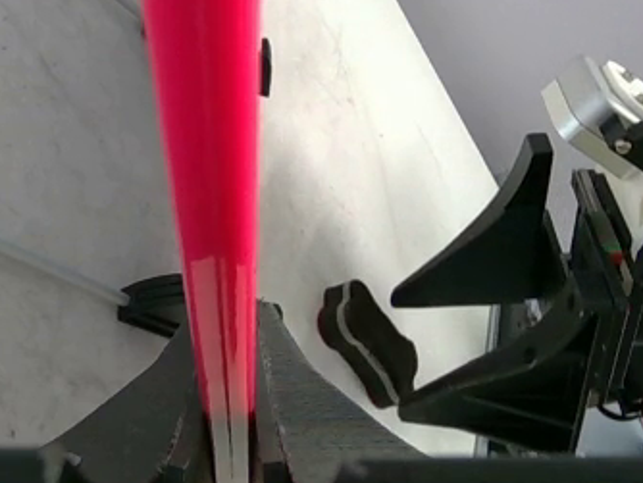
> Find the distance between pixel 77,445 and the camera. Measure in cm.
It's about 7.8 centimeters away.
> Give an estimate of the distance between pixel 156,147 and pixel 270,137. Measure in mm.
Close to 107 millimeters.
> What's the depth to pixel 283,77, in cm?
It's roughly 45.5 centimeters from the lens.
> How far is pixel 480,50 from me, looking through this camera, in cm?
The depth is 81.2 centimeters.
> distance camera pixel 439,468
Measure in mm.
Roughly 34 millimeters from the viewpoint.
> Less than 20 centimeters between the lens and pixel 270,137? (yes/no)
No
